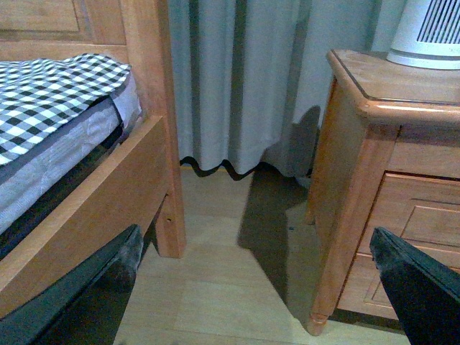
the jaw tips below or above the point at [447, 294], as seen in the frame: above
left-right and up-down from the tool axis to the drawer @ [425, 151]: 231 mm to the right, 77 mm down
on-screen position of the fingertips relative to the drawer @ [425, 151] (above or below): below
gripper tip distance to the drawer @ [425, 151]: 341 mm
